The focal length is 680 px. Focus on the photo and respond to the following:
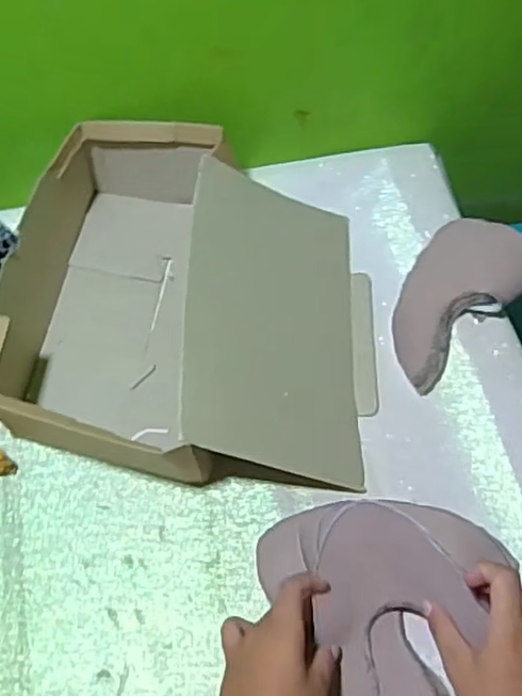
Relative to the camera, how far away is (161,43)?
63.2 centimetres

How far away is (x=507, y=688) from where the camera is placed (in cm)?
47.2

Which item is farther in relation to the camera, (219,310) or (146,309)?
(146,309)

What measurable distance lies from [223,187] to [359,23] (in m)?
0.200

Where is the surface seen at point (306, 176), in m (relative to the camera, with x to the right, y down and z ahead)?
(0.051, -0.200, 0.796)

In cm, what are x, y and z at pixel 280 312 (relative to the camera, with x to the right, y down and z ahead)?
(1.8, -3.6, 68.7)

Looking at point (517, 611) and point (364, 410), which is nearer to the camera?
point (517, 611)

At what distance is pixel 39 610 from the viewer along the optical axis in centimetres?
57.6

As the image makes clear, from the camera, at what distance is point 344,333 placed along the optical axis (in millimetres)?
706

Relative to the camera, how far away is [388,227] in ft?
2.503

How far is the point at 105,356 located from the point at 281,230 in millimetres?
227

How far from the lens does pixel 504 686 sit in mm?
472

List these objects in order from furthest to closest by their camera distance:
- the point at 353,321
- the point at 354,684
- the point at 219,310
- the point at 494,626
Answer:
the point at 353,321
the point at 219,310
the point at 354,684
the point at 494,626

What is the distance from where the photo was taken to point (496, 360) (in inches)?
27.10

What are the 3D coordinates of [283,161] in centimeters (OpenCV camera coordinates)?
(2.6, -22.0, 80.1)

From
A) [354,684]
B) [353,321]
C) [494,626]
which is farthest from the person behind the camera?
[353,321]

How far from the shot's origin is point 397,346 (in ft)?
2.283

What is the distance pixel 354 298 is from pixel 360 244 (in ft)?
0.229

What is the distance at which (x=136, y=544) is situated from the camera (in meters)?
0.603

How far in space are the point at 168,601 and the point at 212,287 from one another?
0.924ft

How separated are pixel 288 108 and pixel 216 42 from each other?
0.119m

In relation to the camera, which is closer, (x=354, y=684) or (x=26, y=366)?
(x=354, y=684)

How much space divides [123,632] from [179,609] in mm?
50
